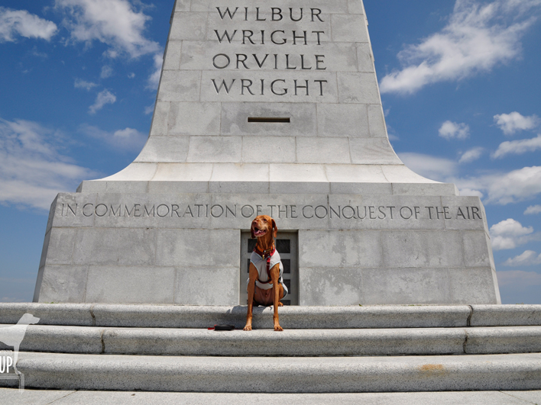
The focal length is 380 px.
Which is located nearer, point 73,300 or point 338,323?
point 338,323

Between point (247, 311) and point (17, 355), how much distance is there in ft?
10.5

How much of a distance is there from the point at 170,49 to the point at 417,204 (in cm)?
770

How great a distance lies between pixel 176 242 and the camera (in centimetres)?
815

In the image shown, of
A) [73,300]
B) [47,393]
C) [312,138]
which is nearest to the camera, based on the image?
[47,393]

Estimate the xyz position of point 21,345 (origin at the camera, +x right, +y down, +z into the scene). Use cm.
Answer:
(-361, 208, 540)

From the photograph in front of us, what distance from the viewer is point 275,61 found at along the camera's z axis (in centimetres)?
1036

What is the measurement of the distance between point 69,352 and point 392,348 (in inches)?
181

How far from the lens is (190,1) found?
1090cm

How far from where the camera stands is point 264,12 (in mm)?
10842

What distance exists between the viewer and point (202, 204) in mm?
8344

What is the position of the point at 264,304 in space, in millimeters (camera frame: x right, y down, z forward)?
(-94, 1669, 6117)

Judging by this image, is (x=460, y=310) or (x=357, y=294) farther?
(x=357, y=294)

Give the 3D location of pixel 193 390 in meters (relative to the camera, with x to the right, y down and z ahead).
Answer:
(-0.93, 2.27, 4.52)

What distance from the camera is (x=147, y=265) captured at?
8.04m

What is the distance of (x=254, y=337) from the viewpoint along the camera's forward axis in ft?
17.0

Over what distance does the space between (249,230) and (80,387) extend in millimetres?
4466

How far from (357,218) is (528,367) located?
165 inches

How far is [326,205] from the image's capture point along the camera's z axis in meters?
8.37

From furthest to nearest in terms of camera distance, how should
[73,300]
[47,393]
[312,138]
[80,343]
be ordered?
[312,138] > [73,300] > [80,343] > [47,393]

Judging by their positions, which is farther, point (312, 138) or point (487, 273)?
point (312, 138)

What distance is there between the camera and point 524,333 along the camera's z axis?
18.1 feet

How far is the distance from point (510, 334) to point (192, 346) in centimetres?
457
